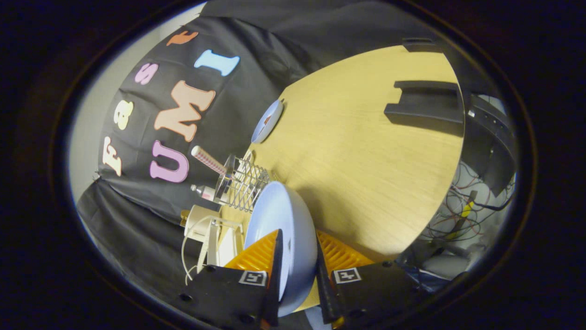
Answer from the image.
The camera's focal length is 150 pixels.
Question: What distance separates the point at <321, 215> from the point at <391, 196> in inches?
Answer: about 3.5 inches

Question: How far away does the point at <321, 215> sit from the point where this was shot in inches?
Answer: about 6.9 inches

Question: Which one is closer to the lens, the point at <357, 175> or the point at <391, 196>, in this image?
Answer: the point at <391, 196>

